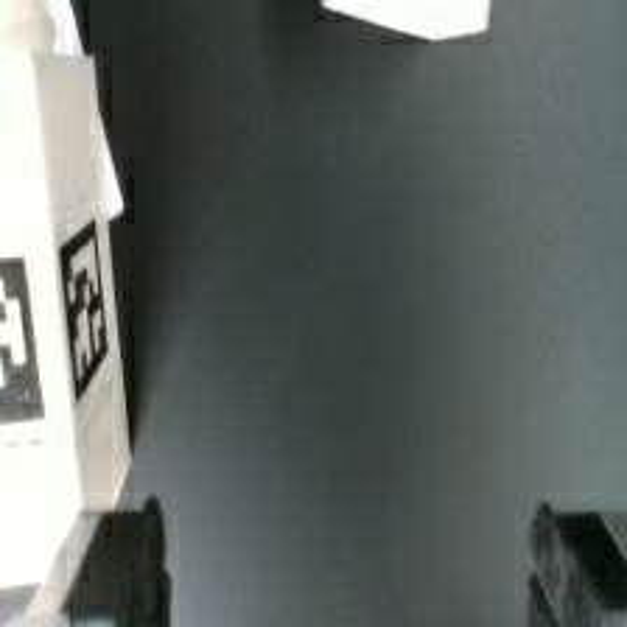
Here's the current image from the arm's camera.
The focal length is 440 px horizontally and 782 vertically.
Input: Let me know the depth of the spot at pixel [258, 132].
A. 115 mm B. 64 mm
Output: A
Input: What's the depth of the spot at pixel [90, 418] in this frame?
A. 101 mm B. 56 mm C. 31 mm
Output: A
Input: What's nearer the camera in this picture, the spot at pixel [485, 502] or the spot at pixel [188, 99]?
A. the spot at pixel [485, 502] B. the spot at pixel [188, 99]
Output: B
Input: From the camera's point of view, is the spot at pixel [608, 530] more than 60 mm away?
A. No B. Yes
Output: B
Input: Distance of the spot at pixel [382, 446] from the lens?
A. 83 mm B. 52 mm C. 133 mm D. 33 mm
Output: C
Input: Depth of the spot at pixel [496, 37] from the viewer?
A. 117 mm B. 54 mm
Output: A
